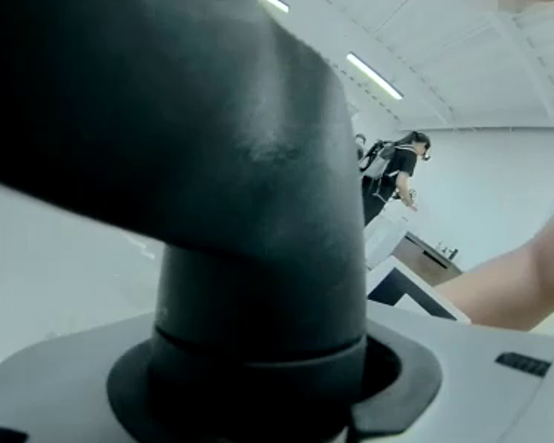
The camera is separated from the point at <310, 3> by 105.4 inches.
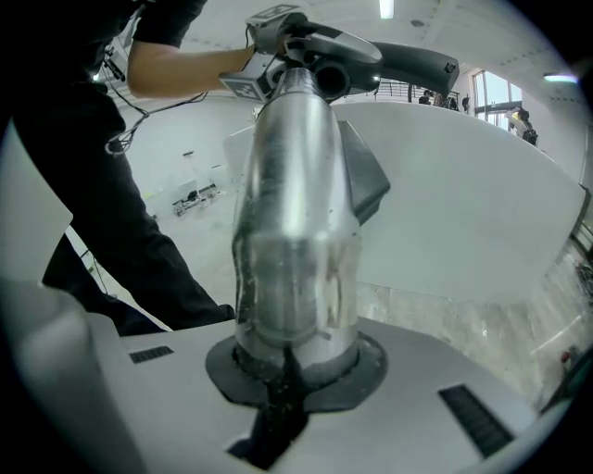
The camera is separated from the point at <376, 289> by 20.0 inches.
